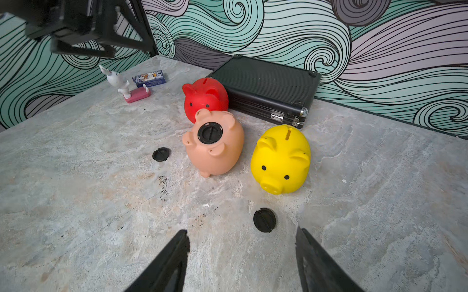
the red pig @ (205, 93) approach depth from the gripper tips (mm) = 300
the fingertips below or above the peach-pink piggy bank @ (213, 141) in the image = below
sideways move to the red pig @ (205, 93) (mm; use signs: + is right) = -73
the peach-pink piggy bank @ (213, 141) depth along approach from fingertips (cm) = 18.5
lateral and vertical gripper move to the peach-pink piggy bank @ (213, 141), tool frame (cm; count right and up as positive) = -4.3, -3.1
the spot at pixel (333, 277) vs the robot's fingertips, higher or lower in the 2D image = lower
